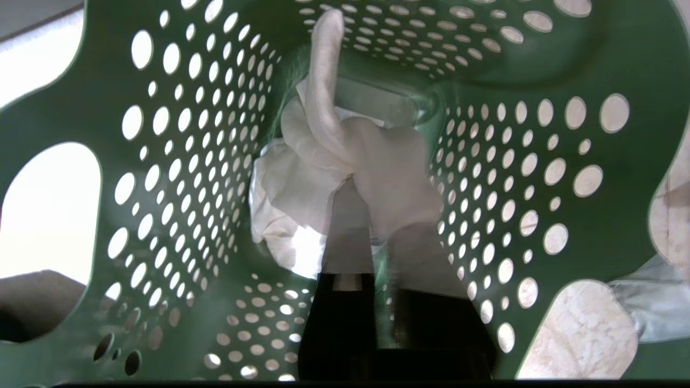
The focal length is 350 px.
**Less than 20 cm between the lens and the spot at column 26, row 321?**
Nope

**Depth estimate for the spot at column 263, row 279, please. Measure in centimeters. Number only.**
45.6

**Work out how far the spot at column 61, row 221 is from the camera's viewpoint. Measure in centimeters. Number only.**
51.6

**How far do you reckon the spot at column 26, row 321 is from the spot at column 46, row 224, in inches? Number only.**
6.9

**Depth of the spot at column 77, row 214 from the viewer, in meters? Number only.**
0.518

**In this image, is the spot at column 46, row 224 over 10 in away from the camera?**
Yep

